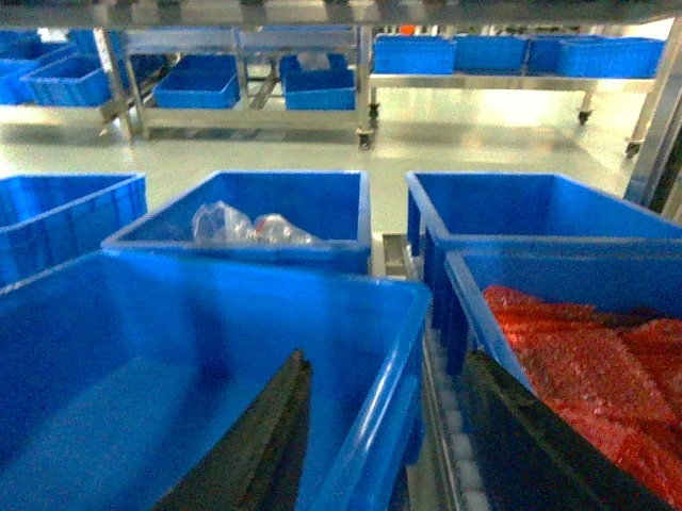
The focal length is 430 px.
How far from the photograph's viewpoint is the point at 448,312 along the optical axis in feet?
1.869

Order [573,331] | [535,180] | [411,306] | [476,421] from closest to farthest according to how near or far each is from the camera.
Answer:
[476,421] → [411,306] → [573,331] → [535,180]

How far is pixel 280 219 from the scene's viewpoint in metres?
0.894

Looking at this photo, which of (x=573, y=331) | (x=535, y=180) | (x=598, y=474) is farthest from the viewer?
(x=535, y=180)

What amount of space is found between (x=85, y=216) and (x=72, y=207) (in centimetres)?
4.0

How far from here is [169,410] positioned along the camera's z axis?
49.4 cm

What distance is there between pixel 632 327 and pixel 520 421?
0.512m

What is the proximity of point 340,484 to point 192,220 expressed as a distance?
67.7 cm

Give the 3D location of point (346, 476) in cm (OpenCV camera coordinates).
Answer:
(-0.1, 10.5, 21.0)

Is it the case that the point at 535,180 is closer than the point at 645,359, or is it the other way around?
the point at 645,359

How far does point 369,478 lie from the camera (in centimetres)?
22.8

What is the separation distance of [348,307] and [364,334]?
0.109 feet

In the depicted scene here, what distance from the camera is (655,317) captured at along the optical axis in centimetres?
51.7

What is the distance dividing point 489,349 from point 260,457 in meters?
0.299

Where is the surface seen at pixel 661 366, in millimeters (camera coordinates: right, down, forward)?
(321, 105, 436)

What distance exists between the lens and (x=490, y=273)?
534 millimetres

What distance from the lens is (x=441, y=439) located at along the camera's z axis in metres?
0.500

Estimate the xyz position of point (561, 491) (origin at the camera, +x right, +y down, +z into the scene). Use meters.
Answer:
(0.033, 0.035, 0.065)

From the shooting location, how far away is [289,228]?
88.1cm

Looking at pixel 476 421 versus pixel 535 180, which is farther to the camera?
pixel 535 180

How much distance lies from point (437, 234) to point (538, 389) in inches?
8.90

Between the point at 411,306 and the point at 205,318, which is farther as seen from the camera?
the point at 205,318

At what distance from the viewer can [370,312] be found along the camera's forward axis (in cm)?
41.8
